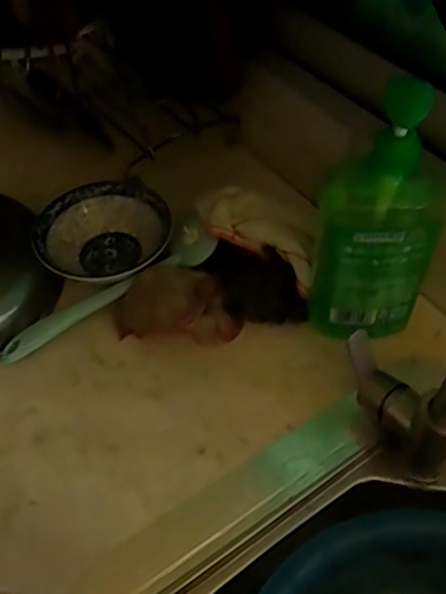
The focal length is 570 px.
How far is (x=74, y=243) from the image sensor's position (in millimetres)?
663

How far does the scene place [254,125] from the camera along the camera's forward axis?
2.436ft

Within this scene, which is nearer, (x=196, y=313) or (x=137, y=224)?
(x=196, y=313)

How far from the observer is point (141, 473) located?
0.502 meters

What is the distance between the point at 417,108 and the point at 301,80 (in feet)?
1.084

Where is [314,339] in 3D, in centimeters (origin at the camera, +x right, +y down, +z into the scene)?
(9.2, 4.3, 57.6)

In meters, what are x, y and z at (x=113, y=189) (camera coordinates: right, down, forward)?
(-0.128, -0.125, 0.666)

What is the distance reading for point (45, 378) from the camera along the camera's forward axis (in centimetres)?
56.7

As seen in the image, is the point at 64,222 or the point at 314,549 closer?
the point at 314,549

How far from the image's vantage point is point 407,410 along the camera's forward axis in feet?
1.576

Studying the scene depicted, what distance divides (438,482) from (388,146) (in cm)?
28.8

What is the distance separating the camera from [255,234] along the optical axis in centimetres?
58.6

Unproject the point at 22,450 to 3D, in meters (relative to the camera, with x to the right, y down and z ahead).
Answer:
(-0.182, 0.139, 0.515)

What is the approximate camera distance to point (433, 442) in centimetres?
45.3

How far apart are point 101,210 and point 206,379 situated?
24.7 centimetres

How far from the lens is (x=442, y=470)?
19.34 inches

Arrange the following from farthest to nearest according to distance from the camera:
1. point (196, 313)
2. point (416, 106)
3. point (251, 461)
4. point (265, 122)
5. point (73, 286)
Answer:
1. point (265, 122)
2. point (73, 286)
3. point (196, 313)
4. point (251, 461)
5. point (416, 106)

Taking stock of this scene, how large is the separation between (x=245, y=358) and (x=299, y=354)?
2.14 inches

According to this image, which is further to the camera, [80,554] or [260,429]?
[260,429]

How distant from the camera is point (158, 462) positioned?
1.659 feet

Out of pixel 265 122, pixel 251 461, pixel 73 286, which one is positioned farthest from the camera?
pixel 265 122

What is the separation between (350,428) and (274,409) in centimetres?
7.2
